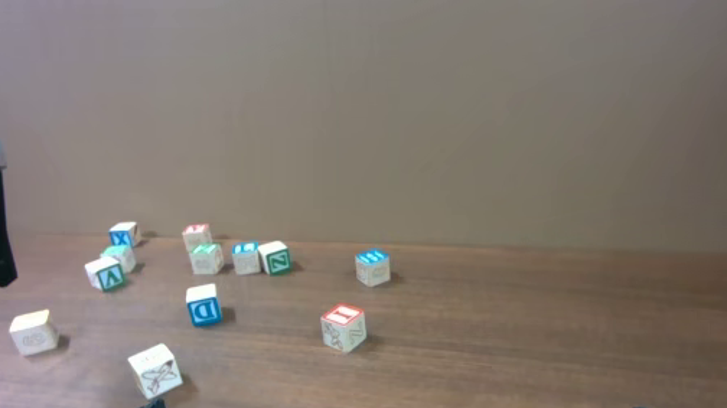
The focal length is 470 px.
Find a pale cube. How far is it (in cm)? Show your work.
Position in the image: (155, 365)
Opposite edges: (147, 351), (165, 392)
Size in the image = sqrt((165 - 147)**2 + (392 - 351)**2) = 45 px
True size ~ 3.7 cm
Distance from the camera = focal length * true size / size in the image = 470 * 3.7 / 45 = 38.6 cm
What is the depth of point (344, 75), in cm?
56.1
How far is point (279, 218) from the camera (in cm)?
66.9
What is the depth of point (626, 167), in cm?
54.3
